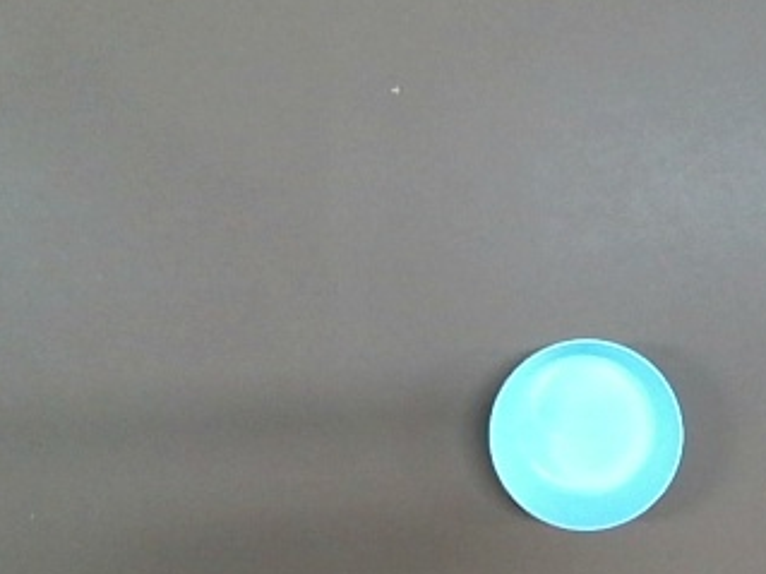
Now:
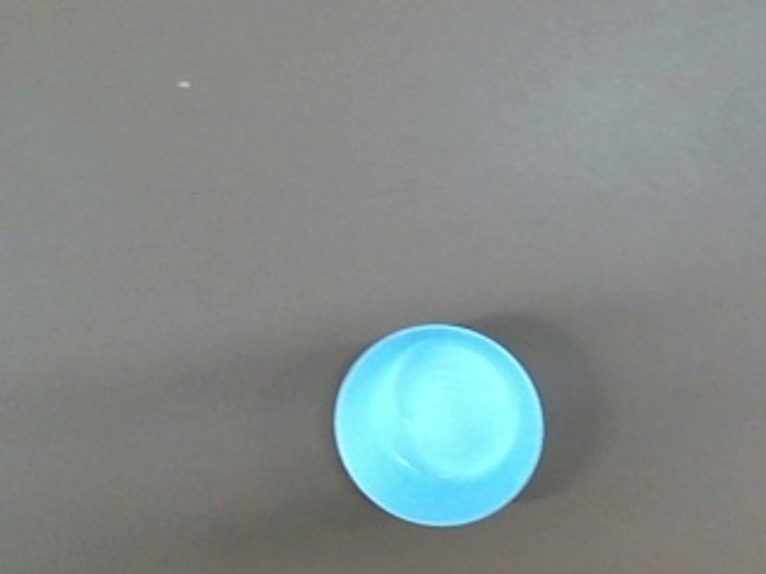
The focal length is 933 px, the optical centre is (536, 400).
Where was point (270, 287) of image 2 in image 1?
[442, 288]
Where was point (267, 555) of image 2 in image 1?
[394, 541]
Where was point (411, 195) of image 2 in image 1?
[587, 223]
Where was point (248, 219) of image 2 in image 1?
[433, 224]
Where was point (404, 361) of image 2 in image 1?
[559, 373]
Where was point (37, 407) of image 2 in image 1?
[202, 370]
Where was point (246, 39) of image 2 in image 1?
[460, 63]
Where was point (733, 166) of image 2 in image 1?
out of view
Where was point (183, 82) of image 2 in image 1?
[396, 93]
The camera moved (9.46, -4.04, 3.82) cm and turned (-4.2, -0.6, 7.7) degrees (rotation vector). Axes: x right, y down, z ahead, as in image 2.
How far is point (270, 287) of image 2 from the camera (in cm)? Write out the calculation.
Match in image 1: (442, 288)
Lens distortion: small
Corrected for the turn = (442, 288) rotated by (4.2, 0.6, -7.7) degrees = (432, 231)
Shift in x = 432 − 270 = 162 px
Pixels from centre = 432 − 536 = -104 px
Depth = (focal length × move right − pixels from centre × move ahead) / shift = (933 × 9.46 − (-104) × 3.82) / 162 = (8826.18 − (-397.28)) / 162 = 9223.46 / 162 = 56.9 cm
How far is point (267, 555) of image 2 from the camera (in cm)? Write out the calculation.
Match in image 1: (394, 541)
Lens distortion: small
Corrected for the turn = (394, 541) rotated by (4.2, 0.6, -7.7) degrees = (421, 489)
Shift in x = 421 − 267 = 154 px
Pixels from centre = 421 − 536 = -115 px
Depth = (focal length × move right − pixels from centre × move ahead) / shift = (933 × 9.46 − (-115) × 3.82) / 154 = (8826.18 − (-439.3)) / 154 = 9265.48 / 154 = 60.2 cm
